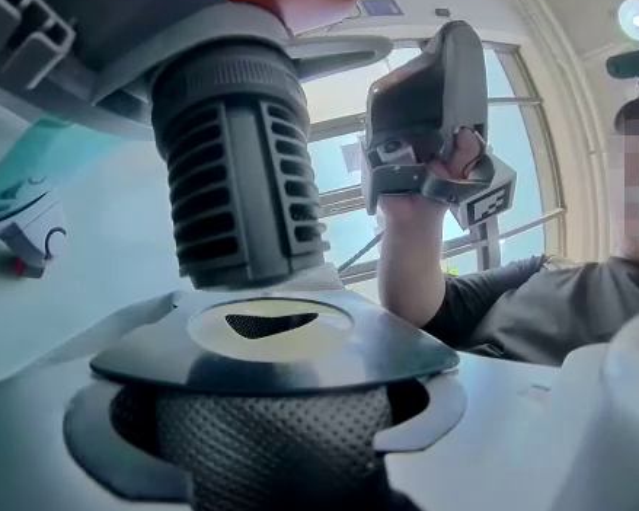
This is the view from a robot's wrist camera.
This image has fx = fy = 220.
Could you estimate how far point (357,125) is from the camera, in feet?
Approx. 6.6 ft
What's the length of the vector from point (326,172) to point (367,79), in feet?
Approx. 3.8 ft
I want to know how far point (383,115) is from point (334,219). I need it in feet.
Approx. 6.8 ft
Report the point-to-point distance between point (435,112) and point (453,246). I need it in feet.
Approx. 8.4 ft
From the camera, how far is point (453,246), in feet?
Approx. 7.6 ft
What depth would a depth sensor at the camera report for point (383,115), in feet?
Approx. 0.5 ft
Range to point (326,172), in feet?
Approx. 6.9 ft
Depth estimate for point (334,219), please. I need it in feet.
Approx. 7.3 ft
